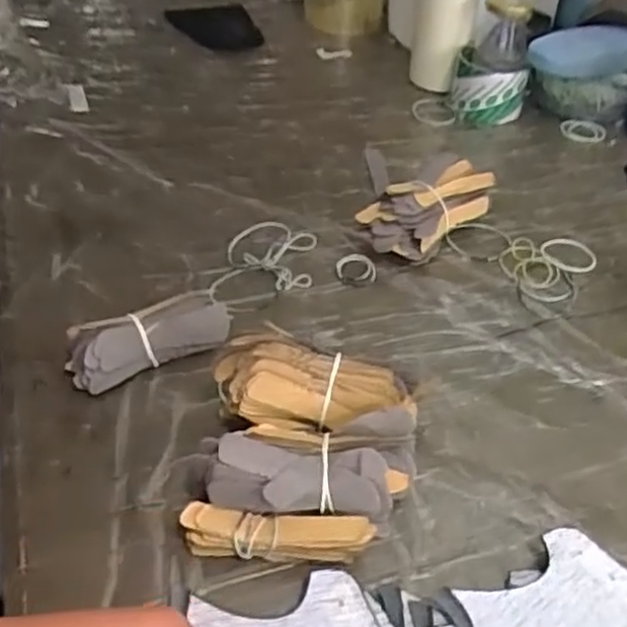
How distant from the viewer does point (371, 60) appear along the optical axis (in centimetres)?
87.1

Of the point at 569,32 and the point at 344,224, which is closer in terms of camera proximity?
the point at 344,224

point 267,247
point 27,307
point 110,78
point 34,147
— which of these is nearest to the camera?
point 27,307

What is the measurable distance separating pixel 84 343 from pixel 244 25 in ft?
1.974

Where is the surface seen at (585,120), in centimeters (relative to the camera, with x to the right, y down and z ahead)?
(30.7, -21.9, 77.4)

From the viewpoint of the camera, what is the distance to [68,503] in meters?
0.420

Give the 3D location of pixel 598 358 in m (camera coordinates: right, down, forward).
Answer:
(0.210, 0.033, 0.509)

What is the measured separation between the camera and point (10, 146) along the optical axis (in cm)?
69.1

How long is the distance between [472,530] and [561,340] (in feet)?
0.586

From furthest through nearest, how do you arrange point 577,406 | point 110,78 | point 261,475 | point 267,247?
point 110,78, point 267,247, point 577,406, point 261,475

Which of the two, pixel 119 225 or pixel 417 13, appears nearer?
pixel 119 225

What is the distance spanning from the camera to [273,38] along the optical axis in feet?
2.911

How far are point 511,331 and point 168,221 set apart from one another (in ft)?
0.967

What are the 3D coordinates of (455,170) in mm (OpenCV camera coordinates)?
(123, -124, 611)

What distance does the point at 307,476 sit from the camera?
38.8 cm

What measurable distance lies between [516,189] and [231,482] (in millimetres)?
447

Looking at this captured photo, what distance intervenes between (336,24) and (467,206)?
0.446m

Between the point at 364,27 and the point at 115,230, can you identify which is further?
the point at 364,27

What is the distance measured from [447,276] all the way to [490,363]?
0.314 ft

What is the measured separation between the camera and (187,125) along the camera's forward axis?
2.415ft

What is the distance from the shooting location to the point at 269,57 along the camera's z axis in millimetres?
852

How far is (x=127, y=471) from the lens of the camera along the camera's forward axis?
439mm

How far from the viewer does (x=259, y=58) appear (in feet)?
2.798
